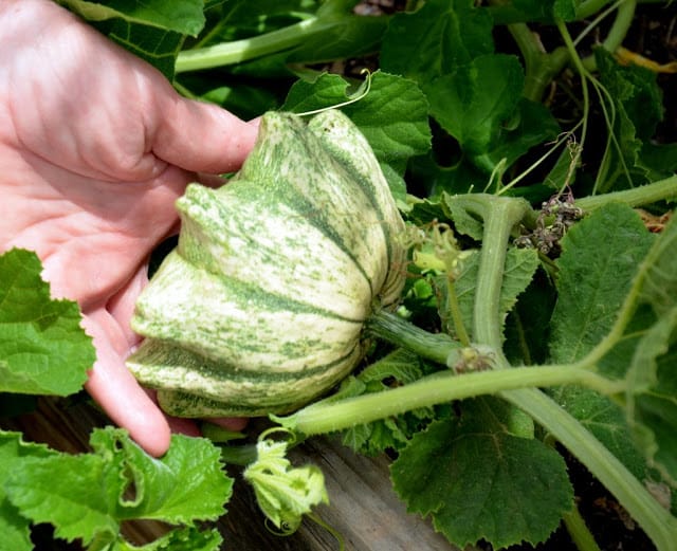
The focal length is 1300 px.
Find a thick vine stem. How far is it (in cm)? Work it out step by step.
Pixel: (434, 393)
Edge pixels: (275, 419), (618, 384)
Size in the image = √((618 - 275)² + (419 - 384)²) = 345 px
Physical size ≈ 12.3 cm
Distance = focal length × physical size / size in the image = 1300 × 12.3 / 345 = 46.3 cm
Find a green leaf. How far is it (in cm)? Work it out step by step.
Pixel: (482, 479)
Edge pixels: (400, 454), (569, 507)
Size in the image = √((569 - 400)² + (507 - 454)²) = 177 px
Physical size ≈ 6.8 cm
Distance = focal length × physical size / size in the image = 1300 × 6.8 / 177 = 49.9 cm
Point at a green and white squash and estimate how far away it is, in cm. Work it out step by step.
Pixel: (273, 275)
Edge pixels: (178, 415), (364, 138)
Size in the image = √((364 - 178)² + (415 - 138)²) = 334 px
Physical size ≈ 13.0 cm
Distance = focal length × physical size / size in the image = 1300 × 13.0 / 334 = 50.6 cm
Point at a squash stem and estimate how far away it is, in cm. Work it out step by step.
Pixel: (413, 337)
Edge pixels: (367, 318), (457, 354)
Size in the image = √((457 - 367)² + (354 - 318)²) = 97 px
Physical size ≈ 3.8 cm
Distance = focal length × physical size / size in the image = 1300 × 3.8 / 97 = 50.9 cm
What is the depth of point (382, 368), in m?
0.530
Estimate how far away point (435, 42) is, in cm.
62.5
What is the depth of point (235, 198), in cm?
50.3
